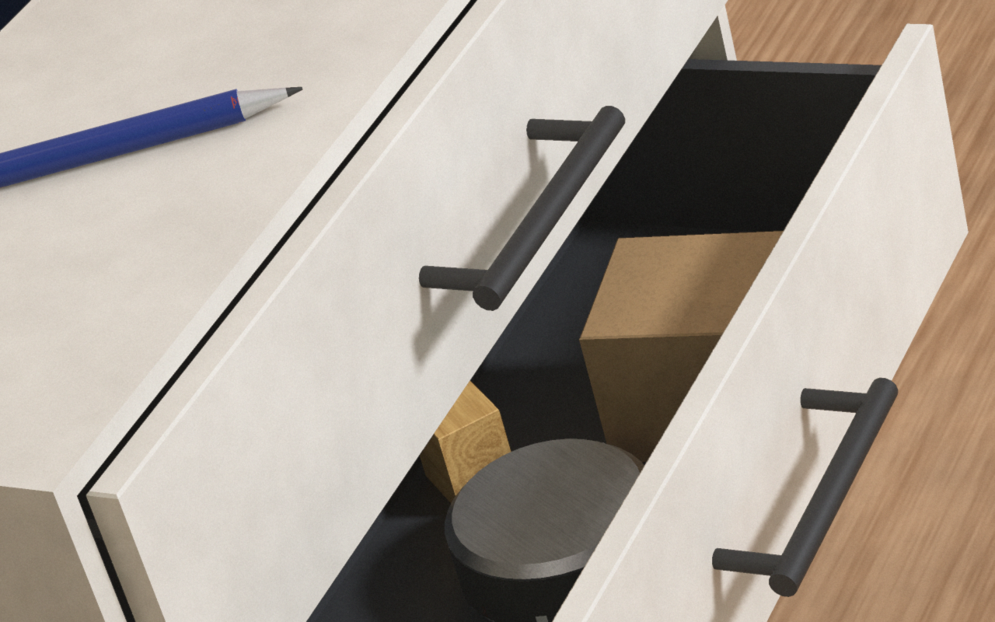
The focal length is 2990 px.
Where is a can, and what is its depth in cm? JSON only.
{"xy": [535, 525], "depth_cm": 116.8}
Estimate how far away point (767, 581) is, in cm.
114.3
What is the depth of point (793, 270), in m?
1.145
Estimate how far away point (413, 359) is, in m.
1.069
